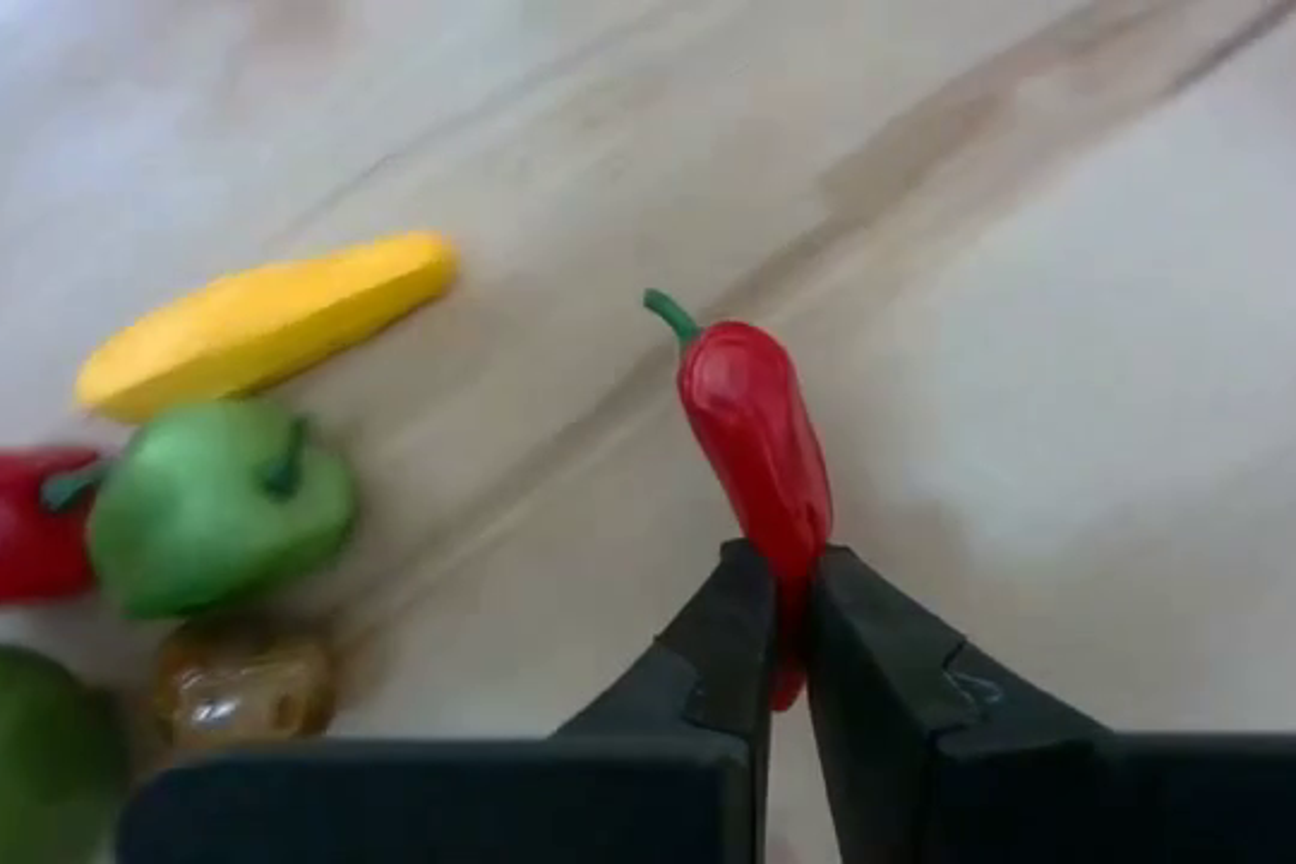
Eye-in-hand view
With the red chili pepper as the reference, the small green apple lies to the left in the picture.
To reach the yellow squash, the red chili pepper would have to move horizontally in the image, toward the left.
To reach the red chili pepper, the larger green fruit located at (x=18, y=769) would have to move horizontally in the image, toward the right.
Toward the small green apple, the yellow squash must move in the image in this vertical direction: down.
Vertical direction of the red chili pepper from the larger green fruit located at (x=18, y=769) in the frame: up
